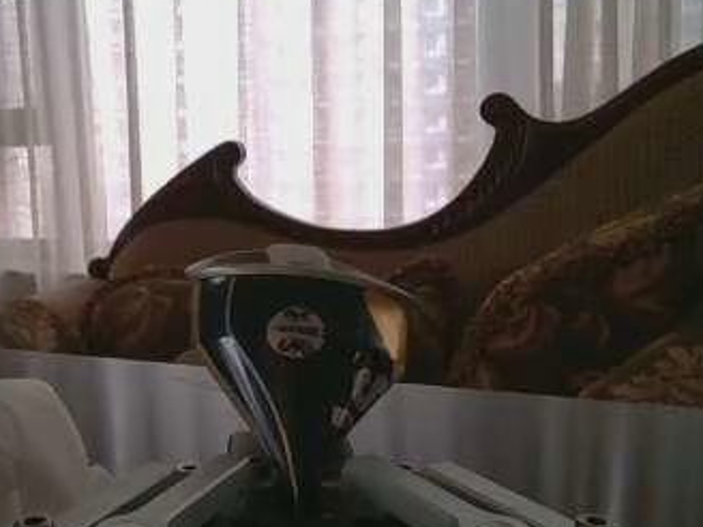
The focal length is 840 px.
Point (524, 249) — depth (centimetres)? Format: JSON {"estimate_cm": 154.5}
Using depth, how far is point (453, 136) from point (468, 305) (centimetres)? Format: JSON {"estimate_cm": 83.2}
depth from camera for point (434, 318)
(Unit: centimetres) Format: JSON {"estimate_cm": 143.0}
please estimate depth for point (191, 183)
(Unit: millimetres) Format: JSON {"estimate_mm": 1753}
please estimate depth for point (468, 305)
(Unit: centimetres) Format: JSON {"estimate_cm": 145.1}
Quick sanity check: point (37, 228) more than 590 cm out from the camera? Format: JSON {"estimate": false}
